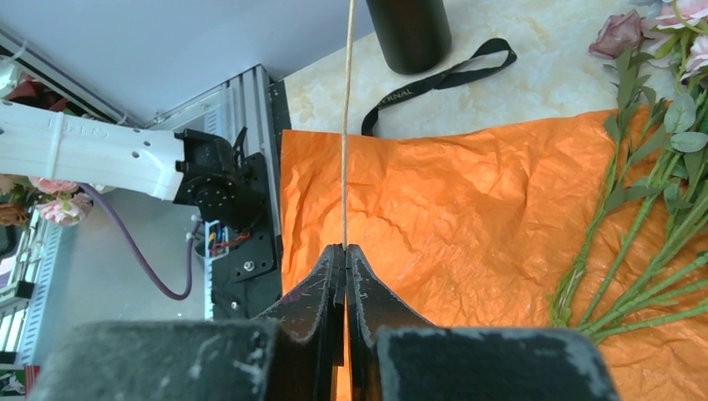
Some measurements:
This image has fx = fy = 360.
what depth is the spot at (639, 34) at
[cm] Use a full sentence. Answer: The spot at (639, 34) has a depth from the camera of 39 centimeters.
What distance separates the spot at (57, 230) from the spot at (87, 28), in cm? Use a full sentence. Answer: Taking depth into account, the spot at (57, 230) and the spot at (87, 28) are 39 centimeters apart.
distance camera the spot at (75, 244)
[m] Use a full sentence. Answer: The distance from the camera to the spot at (75, 244) is 0.66 meters.
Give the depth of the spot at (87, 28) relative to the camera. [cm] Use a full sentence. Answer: From the viewpoint of this photo, the spot at (87, 28) is 56 centimeters away.
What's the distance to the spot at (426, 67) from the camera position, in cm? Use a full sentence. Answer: The spot at (426, 67) is at a depth of 51 centimeters.
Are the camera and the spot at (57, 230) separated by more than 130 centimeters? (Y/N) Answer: N
